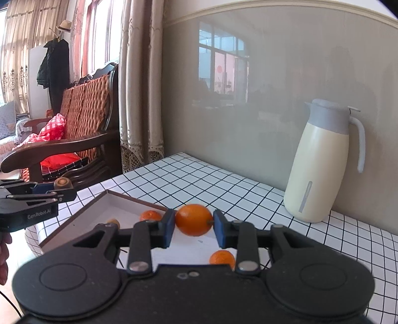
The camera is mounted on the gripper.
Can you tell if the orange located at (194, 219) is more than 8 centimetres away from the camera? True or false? true
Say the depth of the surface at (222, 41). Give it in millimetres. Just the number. 489
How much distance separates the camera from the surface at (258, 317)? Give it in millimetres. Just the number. 35
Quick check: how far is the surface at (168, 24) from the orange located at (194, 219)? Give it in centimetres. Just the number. 81
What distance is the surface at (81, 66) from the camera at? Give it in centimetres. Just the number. 145
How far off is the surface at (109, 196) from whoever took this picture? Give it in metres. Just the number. 0.40
